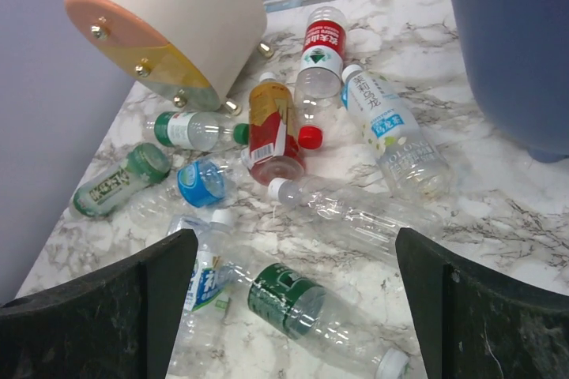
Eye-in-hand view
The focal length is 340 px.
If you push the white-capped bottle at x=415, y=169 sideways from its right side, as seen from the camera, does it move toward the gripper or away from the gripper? Toward the gripper.
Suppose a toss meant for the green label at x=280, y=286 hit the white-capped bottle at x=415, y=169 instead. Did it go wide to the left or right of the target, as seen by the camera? Right.
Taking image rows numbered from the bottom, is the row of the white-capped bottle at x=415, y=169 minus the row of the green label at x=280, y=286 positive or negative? Positive.
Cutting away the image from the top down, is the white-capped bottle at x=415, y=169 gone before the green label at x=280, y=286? Yes.
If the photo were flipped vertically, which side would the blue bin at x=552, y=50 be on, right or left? Right.
